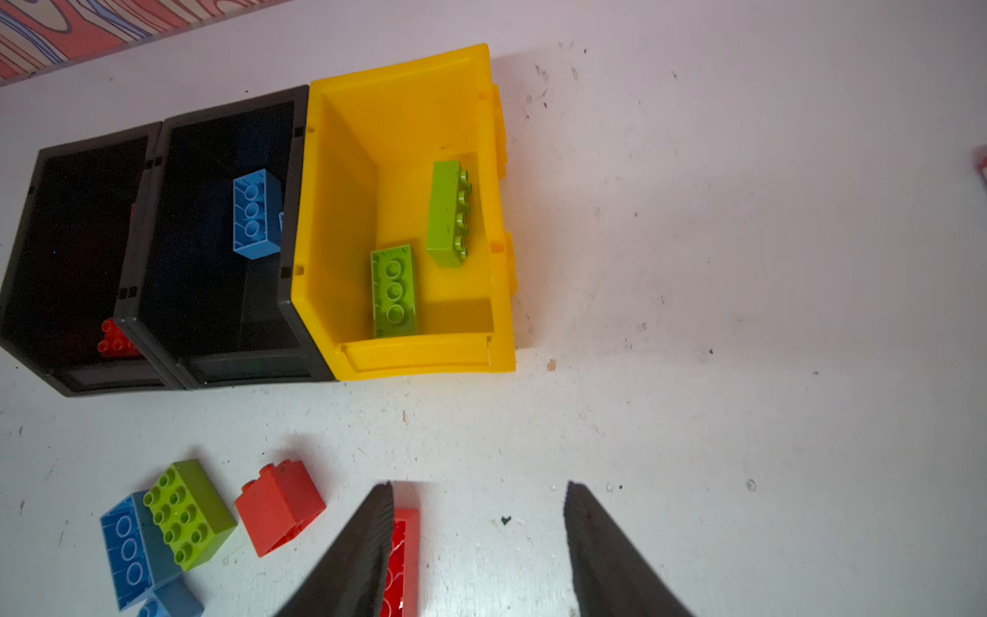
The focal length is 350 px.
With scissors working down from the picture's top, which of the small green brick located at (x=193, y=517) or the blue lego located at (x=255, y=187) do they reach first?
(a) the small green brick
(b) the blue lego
b
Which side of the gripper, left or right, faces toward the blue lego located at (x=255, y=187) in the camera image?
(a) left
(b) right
a
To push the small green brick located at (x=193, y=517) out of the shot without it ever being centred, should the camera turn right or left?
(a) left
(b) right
b
